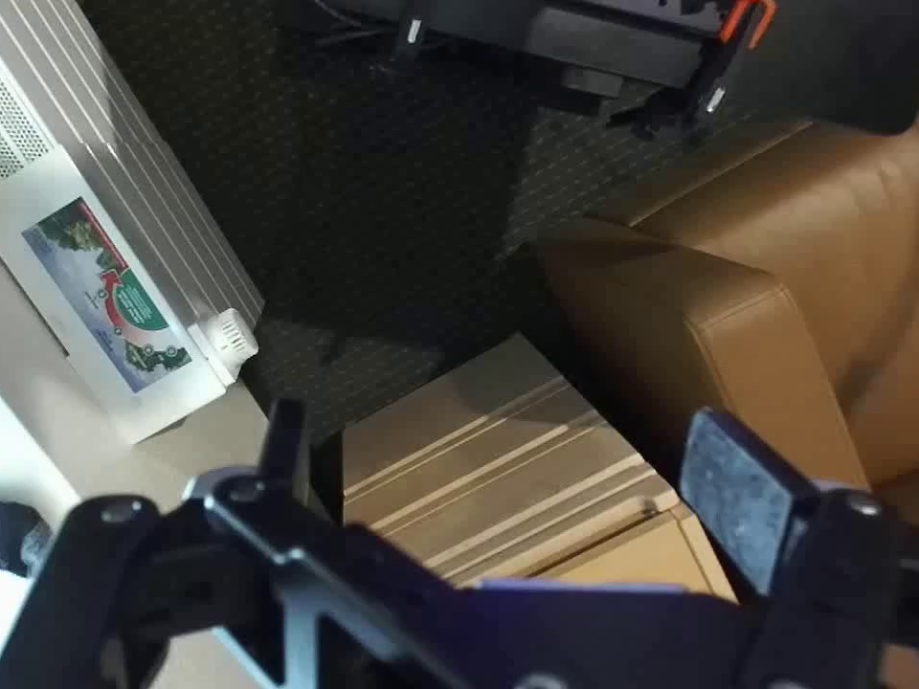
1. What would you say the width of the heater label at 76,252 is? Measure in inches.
3.0
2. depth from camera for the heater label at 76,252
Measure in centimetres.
73.9
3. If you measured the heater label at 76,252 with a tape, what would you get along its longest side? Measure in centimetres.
20.4
